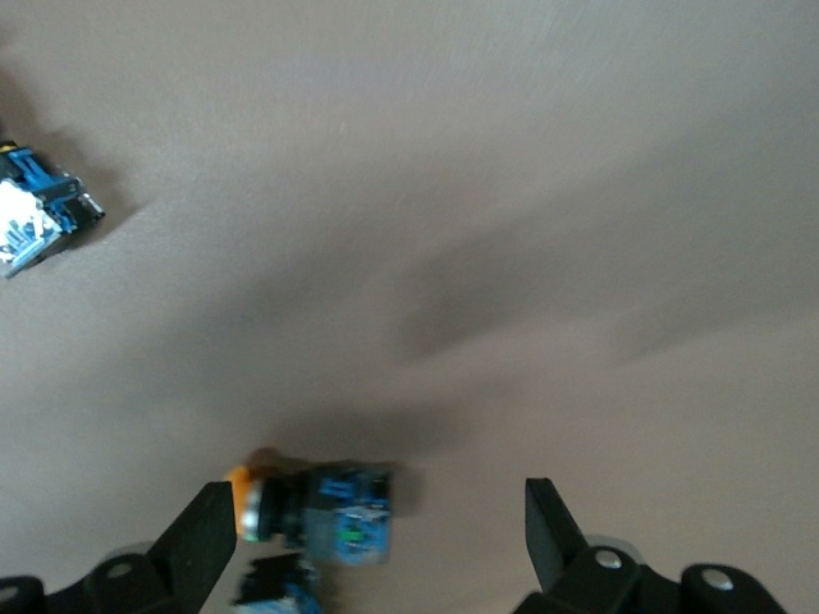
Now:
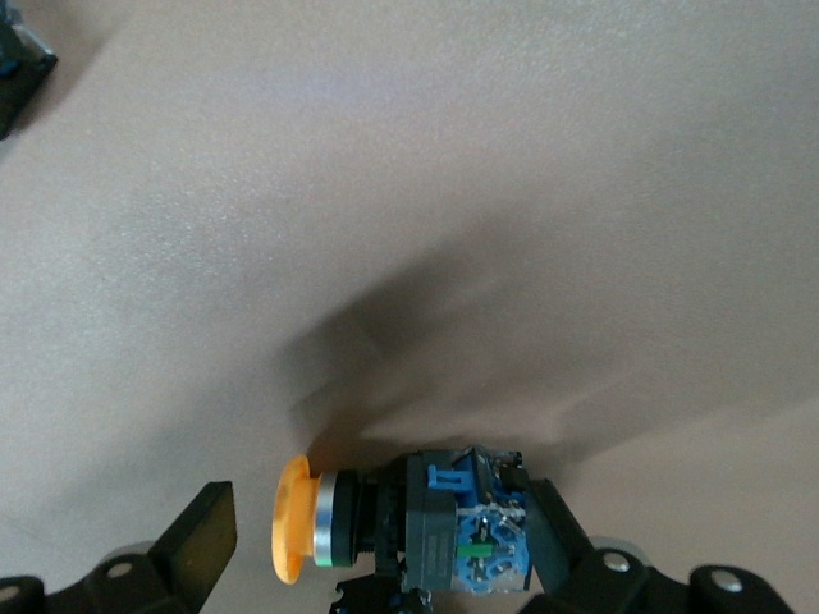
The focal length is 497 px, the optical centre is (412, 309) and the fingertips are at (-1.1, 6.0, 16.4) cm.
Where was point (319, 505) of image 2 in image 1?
[251, 500]
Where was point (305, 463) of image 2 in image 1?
[245, 472]
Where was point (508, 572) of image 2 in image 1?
[373, 550]
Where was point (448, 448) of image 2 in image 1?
[340, 466]
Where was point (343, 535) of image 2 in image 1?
[266, 520]
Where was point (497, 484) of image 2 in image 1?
[369, 493]
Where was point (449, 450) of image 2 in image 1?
[341, 468]
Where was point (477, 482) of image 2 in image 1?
[357, 491]
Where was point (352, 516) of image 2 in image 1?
[273, 508]
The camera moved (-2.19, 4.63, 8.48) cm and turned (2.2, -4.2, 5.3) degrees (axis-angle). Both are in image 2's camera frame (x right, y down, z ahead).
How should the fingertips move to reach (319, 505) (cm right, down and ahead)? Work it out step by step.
Same point in image 1: (251, 500)
Lens distortion: small, but the parallax is too slight for a reliable depth
Depth ≈ 14.9 cm
Right of the camera = (x - centre x) × depth / focal length = (319 - 412) × 14.9 / 497 = -2.8 cm
Down from the camera = (y - centre y) × depth / focal length = (505 - 309) × 14.9 / 497 = 5.9 cm
From the fingertips = (right, down, depth) - fingertips = (-2.8, 5.9, 14.9) - (-1.1, 6.0, 16.4) = (-1.7, -0.1, -1.5) cm
Is that point where the fingertips would close? yes
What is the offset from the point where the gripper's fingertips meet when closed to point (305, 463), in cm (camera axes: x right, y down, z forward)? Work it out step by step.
Same point in image 1: (245, 472)
Lens distortion: small
Corrected for the turn = (245, 472) rotated by (-2.2, 4.2, -5.3) degrees = (299, 503)
Shift in y = 503 - 463 = 40 px
Pixels from centre = 503 - 309 = 194 px
Depth = (focal length × move down - pixels from centre × move ahead) / shift = (497 × 4.63 - 194 × 8.48) / 40 = (2301.11 - 1645.12) / 40 = 655.99 / 40 = 16.4 cm
Right of the camera = (x - centre x) × depth / focal length = (305 - 412) × 16.4 / 497 = -3.5 cm
Down from the camera = (y - centre y) × depth / focal length = (463 - 309) × 16.4 / 497 = 5.1 cm
From the fingertips = (right, down, depth) - fingertips = (-3.5, 5.1, 16.4) - (-1.1, 6.0, 16.4) = (-2.4, -0.9, 0.0) cm
Is that point where the fingertips would close? maybe
